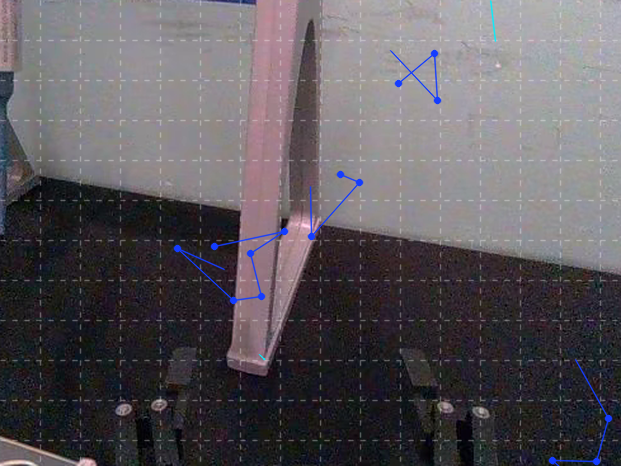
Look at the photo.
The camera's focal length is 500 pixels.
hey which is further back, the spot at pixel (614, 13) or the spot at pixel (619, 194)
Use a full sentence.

When the spot at pixel (614, 13) and the spot at pixel (619, 194) are compared by camera distance, the farther is the spot at pixel (619, 194).

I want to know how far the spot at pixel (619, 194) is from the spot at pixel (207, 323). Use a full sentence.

Between the spot at pixel (619, 194) and the spot at pixel (207, 323), the distance is 31.6 cm.

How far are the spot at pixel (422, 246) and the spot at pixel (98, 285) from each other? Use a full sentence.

The Euclidean distance from the spot at pixel (422, 246) to the spot at pixel (98, 285) measures 25.9 cm.

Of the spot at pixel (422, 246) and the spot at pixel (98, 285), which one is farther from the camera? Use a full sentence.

Comparing the spot at pixel (422, 246) and the spot at pixel (98, 285), the more distant object is the spot at pixel (422, 246).

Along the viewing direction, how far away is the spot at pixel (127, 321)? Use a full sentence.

The z-distance from the camera to the spot at pixel (127, 321) is 33.6 cm.

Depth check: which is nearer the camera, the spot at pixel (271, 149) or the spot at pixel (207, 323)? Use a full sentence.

Looking at the spot at pixel (271, 149) and the spot at pixel (207, 323), the camera sits closer to the spot at pixel (271, 149).

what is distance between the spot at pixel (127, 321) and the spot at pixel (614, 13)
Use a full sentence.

The distance of the spot at pixel (127, 321) from the spot at pixel (614, 13) is about 37.6 cm.

